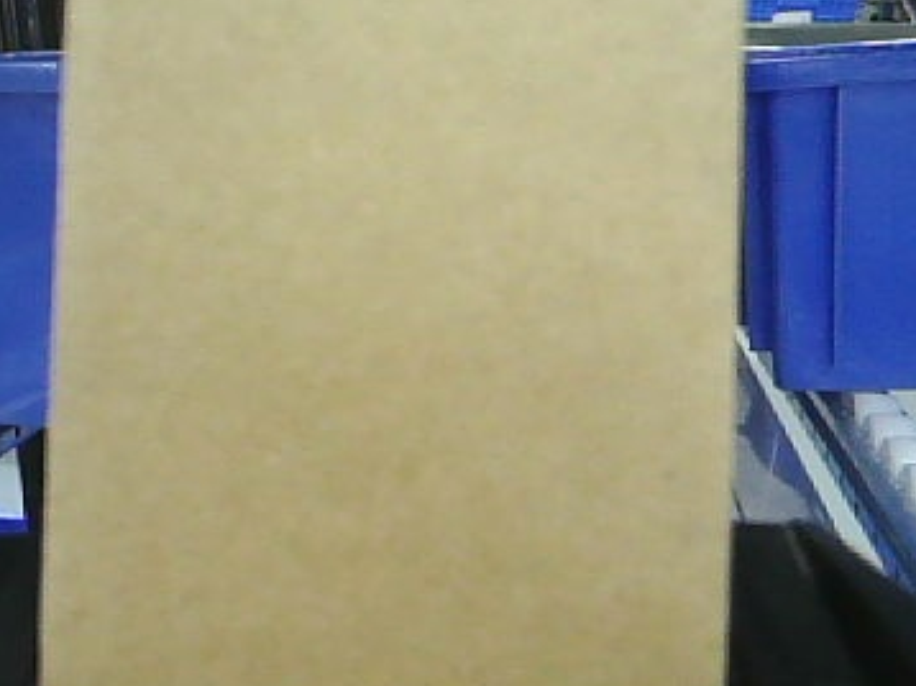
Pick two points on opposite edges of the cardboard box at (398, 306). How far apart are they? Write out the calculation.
Actual span ~ 4.6 cm
Edges: (60, 295), (735, 318)
Span in the image = sqrt((735 - 60)**2 + (318 - 295)**2) = 675 px
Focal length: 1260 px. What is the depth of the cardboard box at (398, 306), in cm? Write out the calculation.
Distance = focal length * actual span / span in the image = 1260 * 4.6 / 675 = 8.6 cm
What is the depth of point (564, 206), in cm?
8.5
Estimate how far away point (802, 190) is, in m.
0.619
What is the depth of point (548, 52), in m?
0.084
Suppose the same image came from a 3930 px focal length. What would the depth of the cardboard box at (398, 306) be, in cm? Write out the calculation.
Distance = focal length * actual span / span in the image = 3930 * 4.6 / 675 = 26.8 cm
